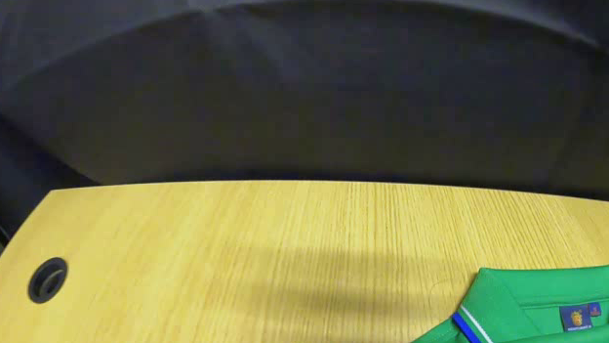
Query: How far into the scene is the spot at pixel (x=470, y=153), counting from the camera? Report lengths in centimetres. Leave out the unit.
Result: 23
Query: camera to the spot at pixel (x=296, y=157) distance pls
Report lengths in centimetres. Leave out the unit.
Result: 26
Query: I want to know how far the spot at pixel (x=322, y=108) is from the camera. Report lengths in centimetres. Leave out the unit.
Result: 23
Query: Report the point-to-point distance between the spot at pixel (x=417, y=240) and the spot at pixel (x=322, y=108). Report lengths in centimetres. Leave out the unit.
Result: 13
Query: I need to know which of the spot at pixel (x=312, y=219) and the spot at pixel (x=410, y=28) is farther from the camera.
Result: spot at pixel (x=312, y=219)
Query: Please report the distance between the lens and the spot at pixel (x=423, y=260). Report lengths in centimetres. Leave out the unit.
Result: 18
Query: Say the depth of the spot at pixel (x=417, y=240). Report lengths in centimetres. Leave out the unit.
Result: 19
